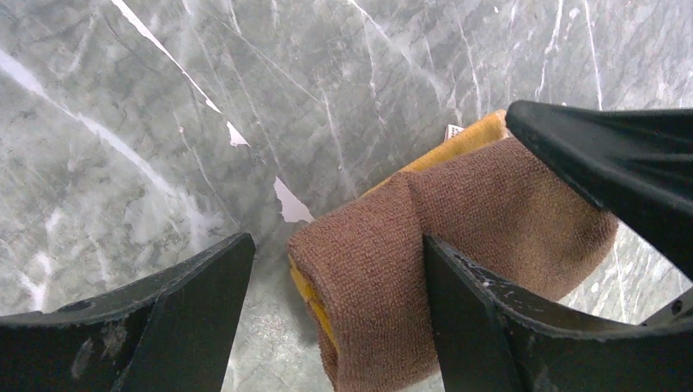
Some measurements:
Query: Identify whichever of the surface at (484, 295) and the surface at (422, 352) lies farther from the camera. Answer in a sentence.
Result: Of the surface at (484, 295) and the surface at (422, 352), the more distant from the viewpoint is the surface at (422, 352).
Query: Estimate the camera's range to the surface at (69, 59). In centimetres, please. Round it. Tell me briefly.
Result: The depth of the surface at (69, 59) is 12 centimeters.
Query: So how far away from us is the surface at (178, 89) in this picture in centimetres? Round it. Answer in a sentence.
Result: Seen from the camera, the surface at (178, 89) lies at a depth of 14 centimeters.
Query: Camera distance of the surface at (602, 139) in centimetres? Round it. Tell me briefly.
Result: The depth of the surface at (602, 139) is 11 centimeters.
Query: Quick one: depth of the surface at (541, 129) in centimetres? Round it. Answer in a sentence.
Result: Seen from the camera, the surface at (541, 129) lies at a depth of 11 centimeters.
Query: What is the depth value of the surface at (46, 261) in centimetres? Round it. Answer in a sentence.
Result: In camera coordinates, the surface at (46, 261) has a depth of 13 centimeters.
